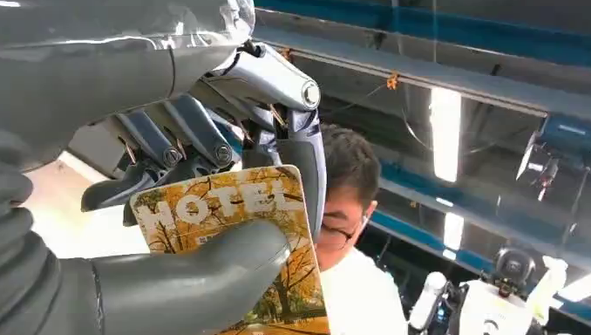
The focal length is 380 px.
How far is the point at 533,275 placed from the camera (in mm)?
1849

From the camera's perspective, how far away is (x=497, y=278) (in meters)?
1.883

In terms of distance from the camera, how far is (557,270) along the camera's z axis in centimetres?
171.9

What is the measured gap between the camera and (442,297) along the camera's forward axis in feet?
6.185

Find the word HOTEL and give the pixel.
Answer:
[261, 205]

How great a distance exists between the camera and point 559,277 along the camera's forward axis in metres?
1.720
